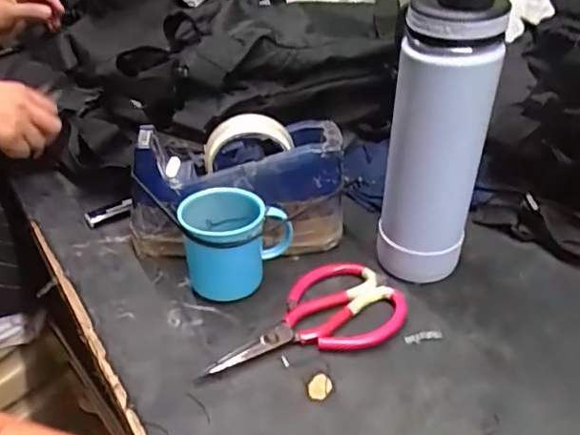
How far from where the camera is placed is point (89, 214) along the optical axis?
0.626 meters

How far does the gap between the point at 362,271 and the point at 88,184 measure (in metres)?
0.338

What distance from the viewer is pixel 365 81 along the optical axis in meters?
0.710

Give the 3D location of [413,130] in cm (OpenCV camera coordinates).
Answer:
(9.8, -7.0, 48.8)

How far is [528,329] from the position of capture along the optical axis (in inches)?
20.24

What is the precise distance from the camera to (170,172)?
1.886 feet

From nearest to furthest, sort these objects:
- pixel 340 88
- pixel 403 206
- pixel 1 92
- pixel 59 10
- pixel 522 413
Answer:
pixel 522 413 < pixel 403 206 < pixel 1 92 < pixel 340 88 < pixel 59 10

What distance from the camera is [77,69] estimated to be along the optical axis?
87.2cm

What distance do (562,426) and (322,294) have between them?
0.208 metres

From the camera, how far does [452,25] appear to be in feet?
1.377

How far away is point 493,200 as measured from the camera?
636mm

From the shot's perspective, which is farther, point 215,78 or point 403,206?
point 215,78

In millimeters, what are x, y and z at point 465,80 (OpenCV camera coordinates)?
(126, -99, 447)

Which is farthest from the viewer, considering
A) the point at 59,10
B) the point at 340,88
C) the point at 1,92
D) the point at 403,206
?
the point at 59,10

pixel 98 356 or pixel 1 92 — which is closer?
pixel 98 356

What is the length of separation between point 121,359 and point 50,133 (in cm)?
28.9

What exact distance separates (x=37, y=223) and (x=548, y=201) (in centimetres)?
53.2

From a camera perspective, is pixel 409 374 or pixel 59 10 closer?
pixel 409 374

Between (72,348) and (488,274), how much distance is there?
62.8 cm

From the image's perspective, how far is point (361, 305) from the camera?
53.0 cm

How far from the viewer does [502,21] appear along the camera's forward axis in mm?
425

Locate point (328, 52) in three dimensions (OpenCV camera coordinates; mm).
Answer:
(42, -187, 688)

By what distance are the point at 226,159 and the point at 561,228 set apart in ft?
1.099
